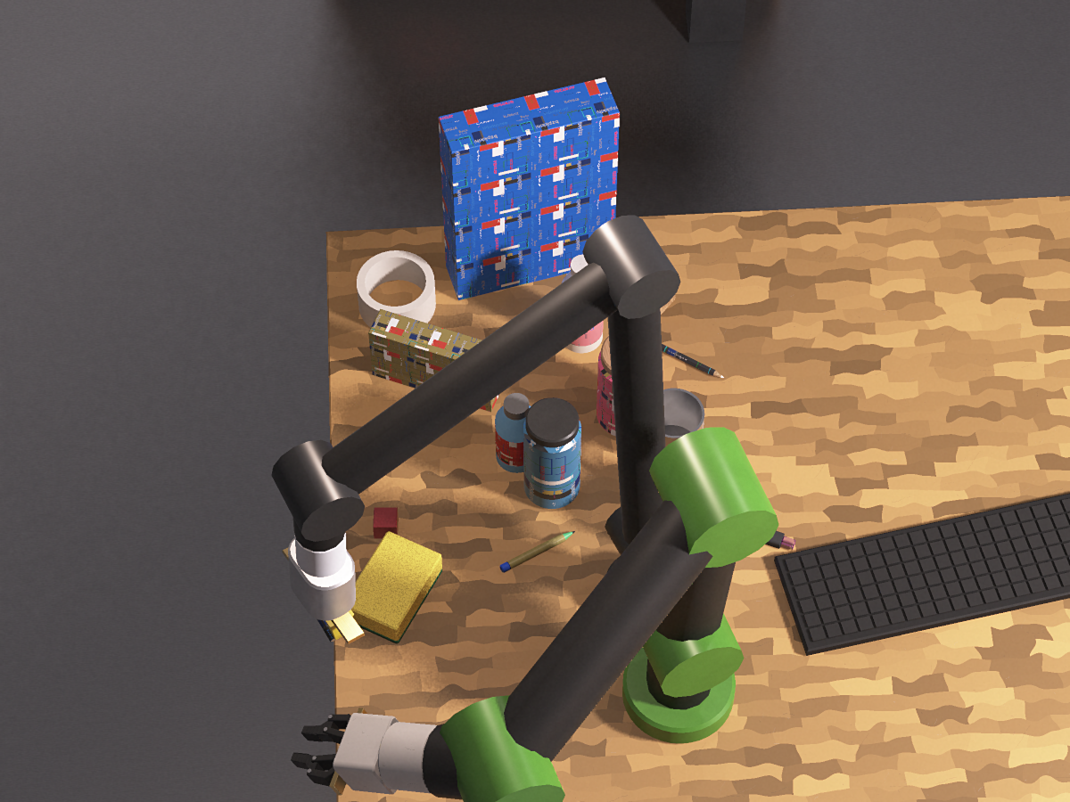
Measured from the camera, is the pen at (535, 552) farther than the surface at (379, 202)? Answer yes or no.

no

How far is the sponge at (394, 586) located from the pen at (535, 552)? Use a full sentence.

The Euclidean distance from the sponge at (394, 586) to the pen at (535, 552) measures 0.18 meters.

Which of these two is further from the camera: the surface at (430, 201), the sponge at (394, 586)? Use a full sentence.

Of the surface at (430, 201) and the sponge at (394, 586), the camera is farther from the surface at (430, 201).

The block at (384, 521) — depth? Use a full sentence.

From the lens, the block at (384, 521) is about 3.05 meters away.

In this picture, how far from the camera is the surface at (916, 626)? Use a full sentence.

The estimated depth of the surface at (916, 626) from the camera is 2.99 meters.

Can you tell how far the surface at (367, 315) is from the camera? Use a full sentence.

From the lens, the surface at (367, 315) is about 3.22 meters away.

